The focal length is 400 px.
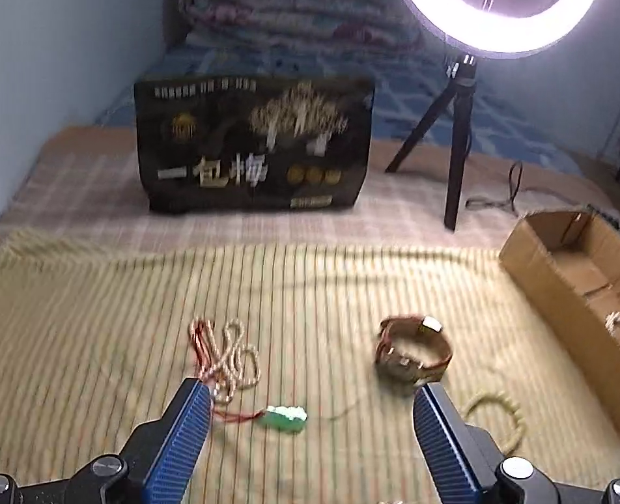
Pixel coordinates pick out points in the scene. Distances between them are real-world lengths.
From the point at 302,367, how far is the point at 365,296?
9.5 centimetres

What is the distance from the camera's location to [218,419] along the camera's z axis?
0.251 m

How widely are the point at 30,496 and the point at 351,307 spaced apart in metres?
0.303

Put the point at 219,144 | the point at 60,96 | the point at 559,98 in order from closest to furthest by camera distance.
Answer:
1. the point at 219,144
2. the point at 60,96
3. the point at 559,98

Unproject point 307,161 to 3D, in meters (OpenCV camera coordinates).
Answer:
(-0.002, -0.095, 0.414)

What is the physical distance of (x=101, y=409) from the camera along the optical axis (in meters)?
0.239

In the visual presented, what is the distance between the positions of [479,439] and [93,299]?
319 millimetres

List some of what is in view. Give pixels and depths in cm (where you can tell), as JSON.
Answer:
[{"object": "black printed bag", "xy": [253, 144], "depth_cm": 39.1}, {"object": "pale bead bracelet", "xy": [493, 419]}, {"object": "black tripod", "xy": [457, 134], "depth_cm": 43.6}, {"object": "brown strap watch", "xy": [411, 353]}, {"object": "green pendant", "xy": [284, 419], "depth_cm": 25.9}, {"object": "bead necklace", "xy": [226, 359]}]

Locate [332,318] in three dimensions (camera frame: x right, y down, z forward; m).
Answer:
(0.019, 0.055, 0.334)

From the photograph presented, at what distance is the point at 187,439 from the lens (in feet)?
0.300

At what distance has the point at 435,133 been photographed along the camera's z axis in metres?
0.722

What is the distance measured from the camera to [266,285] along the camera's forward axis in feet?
1.143

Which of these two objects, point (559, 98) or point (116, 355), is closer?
point (116, 355)

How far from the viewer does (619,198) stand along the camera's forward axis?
1.517m

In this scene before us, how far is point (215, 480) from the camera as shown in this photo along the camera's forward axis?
0.219 m

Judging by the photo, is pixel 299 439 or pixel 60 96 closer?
pixel 299 439

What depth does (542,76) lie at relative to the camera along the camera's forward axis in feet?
5.263

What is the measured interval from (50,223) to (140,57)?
626 millimetres
